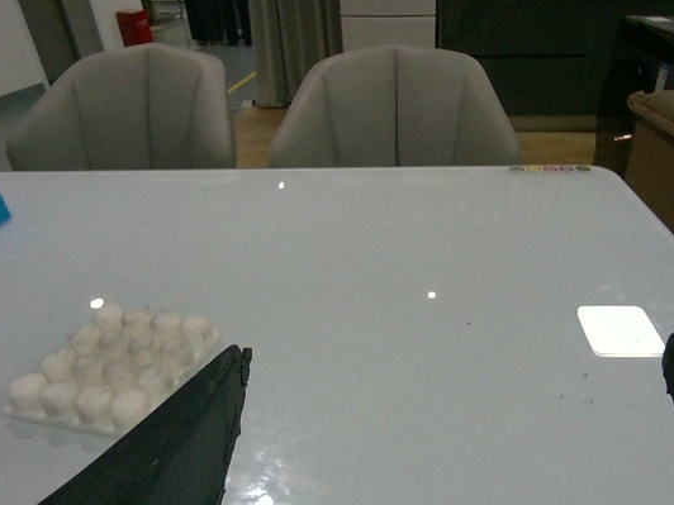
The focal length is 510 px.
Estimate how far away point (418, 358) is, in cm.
47.9
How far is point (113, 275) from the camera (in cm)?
61.5
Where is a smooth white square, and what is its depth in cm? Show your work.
Pixel: (622, 332)
Opposite edges: (584, 331), (655, 331)
Span in pixels = 655 − 584 = 71 px
Real span ≈ 7.2 cm
Distance = focal length × real span / span in pixels = 510 × 7.2 / 71 = 51.7 cm
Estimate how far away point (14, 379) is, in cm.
46.1
